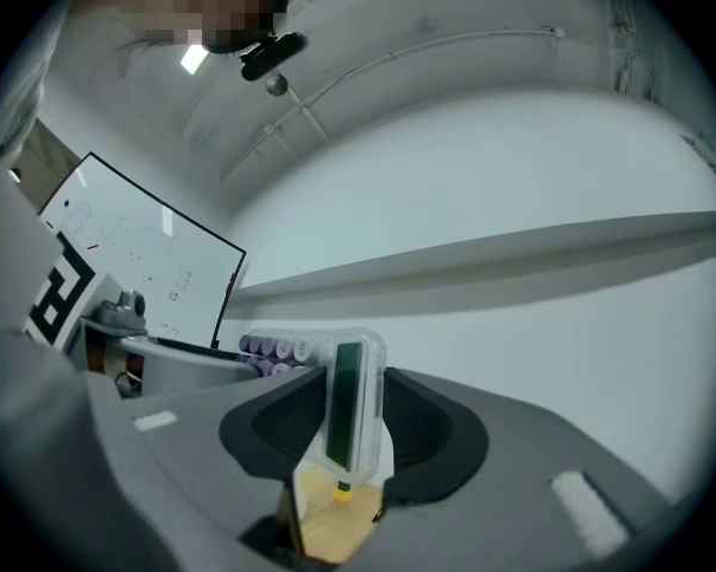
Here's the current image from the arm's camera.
(1) Not the pixel distance, the real one: how far is the surface at 232,346 from the surface at 226,142 in centimetres?
Solution: 236.2
(2) Quick one: depth of the surface at 352,201 in centimetres?
Solution: 74.4
(3) what is distance of the surface at 232,346 to the camera
In centimetres, please.
Solution: 102.1
(4) Depth of the surface at 226,142 from the viewer in centimetres?
Solution: 150.0
(5) What's the depth of the surface at 372,369 in this frame in centimetres?
Solution: 9.4
